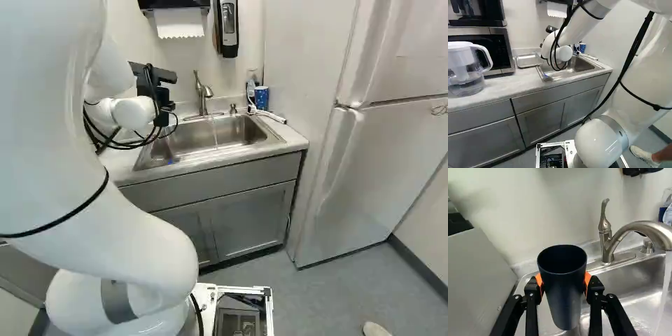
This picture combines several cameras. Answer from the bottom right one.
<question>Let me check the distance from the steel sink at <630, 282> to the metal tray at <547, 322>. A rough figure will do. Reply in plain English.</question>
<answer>The distance separating the steel sink at <630, 282> and the metal tray at <547, 322> is roughly 41 cm.</answer>
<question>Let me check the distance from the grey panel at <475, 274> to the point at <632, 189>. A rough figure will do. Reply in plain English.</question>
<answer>The distance separating the grey panel at <475, 274> and the point at <632, 189> is roughly 71 cm.</answer>
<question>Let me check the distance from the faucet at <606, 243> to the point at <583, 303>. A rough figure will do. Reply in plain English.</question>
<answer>The distance separating the faucet at <606, 243> and the point at <583, 303> is roughly 32 cm.</answer>
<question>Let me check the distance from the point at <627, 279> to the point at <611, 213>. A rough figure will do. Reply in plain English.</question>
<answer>The distance separating the point at <627, 279> and the point at <611, 213> is roughly 33 cm.</answer>
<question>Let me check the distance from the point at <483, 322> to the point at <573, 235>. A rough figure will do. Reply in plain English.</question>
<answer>The distance separating the point at <483, 322> and the point at <573, 235> is roughly 48 cm.</answer>
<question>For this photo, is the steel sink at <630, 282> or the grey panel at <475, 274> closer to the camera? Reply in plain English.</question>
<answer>Comparing the steel sink at <630, 282> and the grey panel at <475, 274>, the smaller distance from the camera belongs to the grey panel.</answer>
